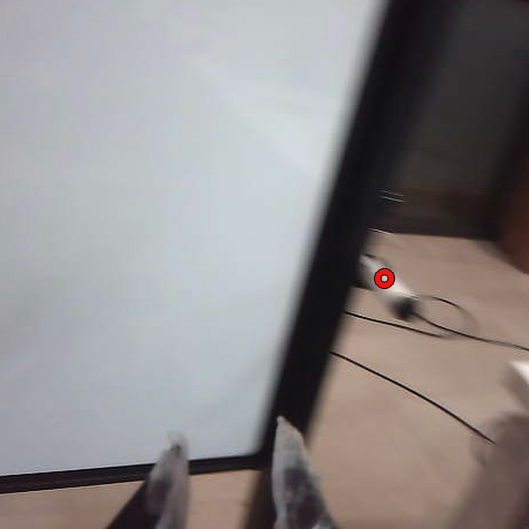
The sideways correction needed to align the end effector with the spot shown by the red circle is 69 mm right.
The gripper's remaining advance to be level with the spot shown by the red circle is 208 mm.
